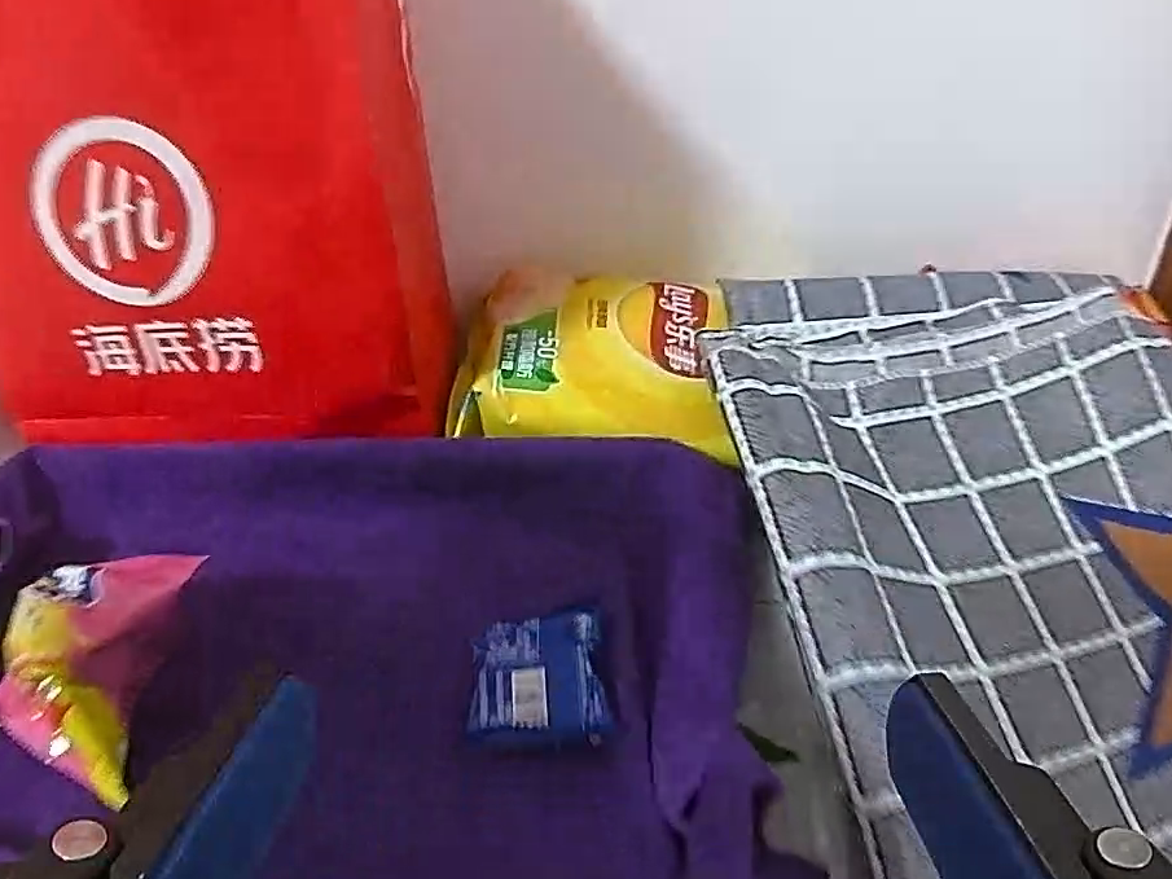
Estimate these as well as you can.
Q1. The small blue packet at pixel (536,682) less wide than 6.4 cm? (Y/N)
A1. Y

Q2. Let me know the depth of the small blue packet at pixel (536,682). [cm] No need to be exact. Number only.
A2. 27

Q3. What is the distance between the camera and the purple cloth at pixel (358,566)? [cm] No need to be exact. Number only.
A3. 32

